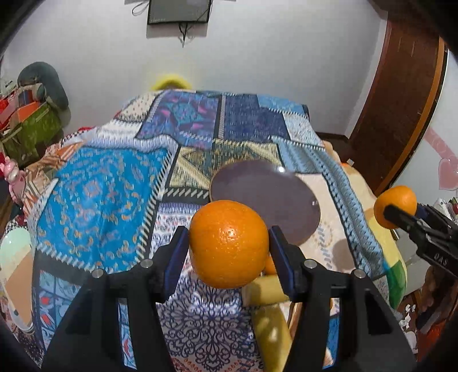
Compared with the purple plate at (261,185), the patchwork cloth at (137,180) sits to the left in the photo.
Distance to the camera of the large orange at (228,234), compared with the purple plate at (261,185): closer.
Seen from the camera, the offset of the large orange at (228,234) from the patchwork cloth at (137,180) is 6.2 in right, 1.4 in down and 7.0 in back.
